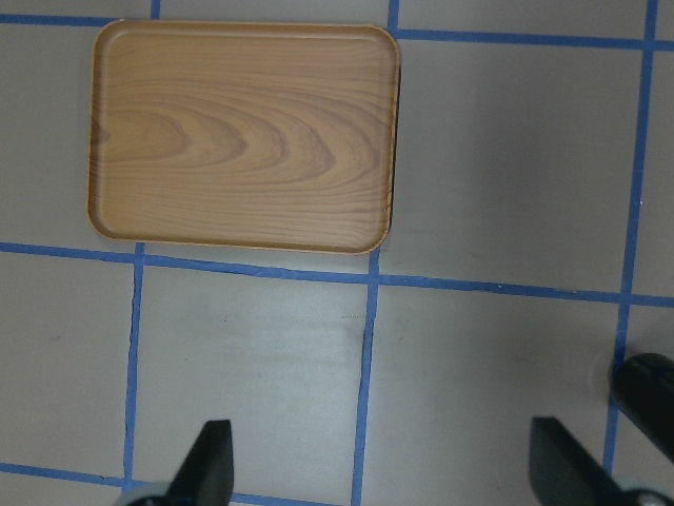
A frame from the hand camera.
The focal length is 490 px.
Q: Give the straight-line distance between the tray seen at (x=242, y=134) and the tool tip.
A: 38.6 centimeters away.
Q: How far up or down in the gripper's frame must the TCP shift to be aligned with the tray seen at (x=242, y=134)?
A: The gripper should go 14.2 centimeters up.
